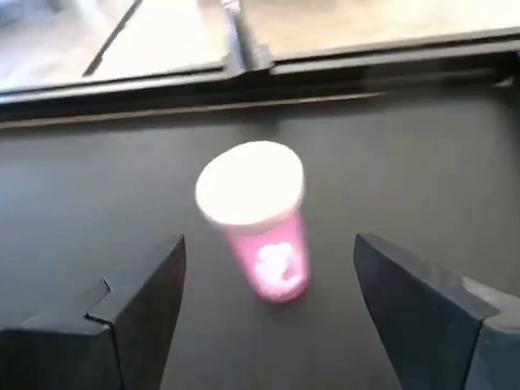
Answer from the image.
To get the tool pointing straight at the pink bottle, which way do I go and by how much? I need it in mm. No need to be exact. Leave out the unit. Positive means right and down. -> (-9, -26)
